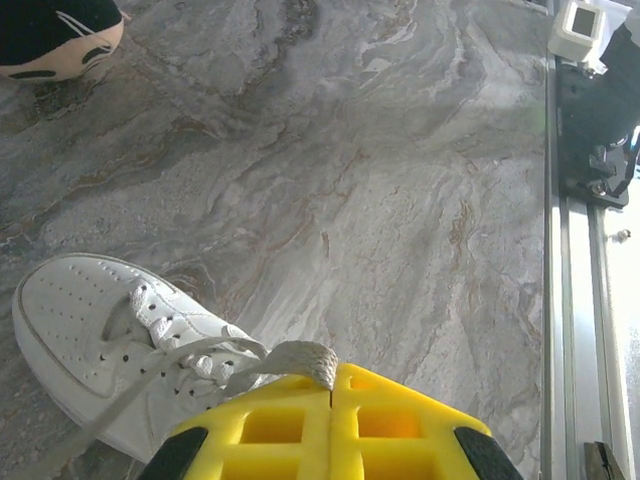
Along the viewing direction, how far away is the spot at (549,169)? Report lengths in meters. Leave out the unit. 0.412
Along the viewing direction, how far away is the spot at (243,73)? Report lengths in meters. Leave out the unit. 0.413
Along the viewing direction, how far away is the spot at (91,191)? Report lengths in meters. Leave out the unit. 0.331
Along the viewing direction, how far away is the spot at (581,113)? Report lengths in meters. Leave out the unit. 0.419
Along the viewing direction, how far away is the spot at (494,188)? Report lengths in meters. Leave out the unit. 0.390
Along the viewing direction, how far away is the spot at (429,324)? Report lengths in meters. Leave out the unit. 0.318
